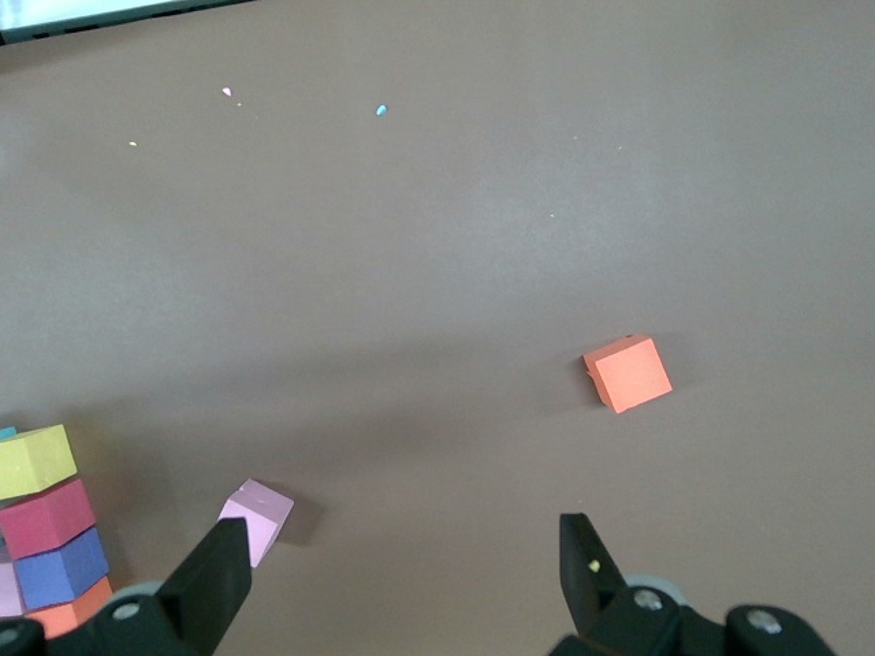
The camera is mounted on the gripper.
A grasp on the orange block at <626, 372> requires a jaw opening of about 6.8 centimeters.
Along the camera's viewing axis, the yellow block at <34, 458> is 58.8 centimeters out.
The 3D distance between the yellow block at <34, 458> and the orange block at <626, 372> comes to 65.4 centimeters.
